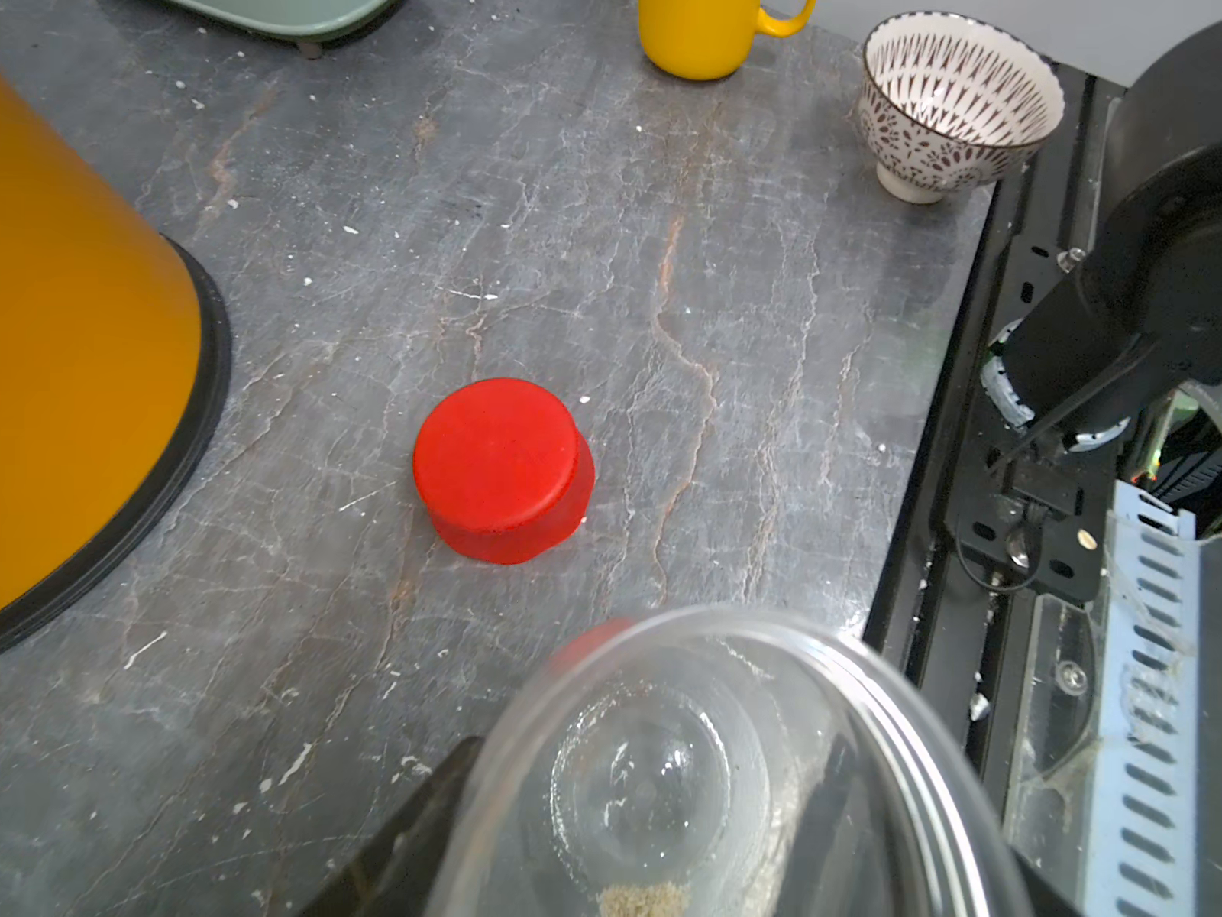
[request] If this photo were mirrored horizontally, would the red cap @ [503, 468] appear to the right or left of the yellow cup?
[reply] right
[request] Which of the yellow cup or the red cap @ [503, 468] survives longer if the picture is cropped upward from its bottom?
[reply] the yellow cup
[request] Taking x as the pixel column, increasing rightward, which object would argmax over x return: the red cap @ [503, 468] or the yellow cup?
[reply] the yellow cup
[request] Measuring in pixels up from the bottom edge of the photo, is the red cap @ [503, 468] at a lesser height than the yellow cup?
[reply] yes
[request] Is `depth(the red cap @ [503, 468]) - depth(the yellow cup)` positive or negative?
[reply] negative
